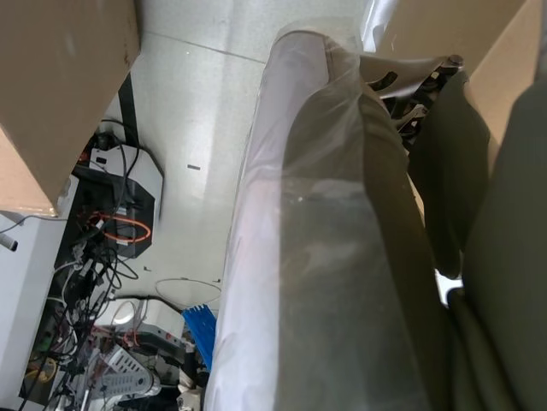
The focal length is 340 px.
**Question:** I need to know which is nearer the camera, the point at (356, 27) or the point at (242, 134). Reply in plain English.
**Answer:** The nearer to the camera, of the point at (356, 27) and the point at (242, 134), is the point at (356, 27).

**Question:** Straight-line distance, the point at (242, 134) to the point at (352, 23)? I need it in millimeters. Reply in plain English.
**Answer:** The real-world distance between the point at (242, 134) and the point at (352, 23) is approximately 409 mm.

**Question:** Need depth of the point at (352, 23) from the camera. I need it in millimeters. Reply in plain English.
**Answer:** The distance between the camera and the point at (352, 23) comes out to 668 mm.

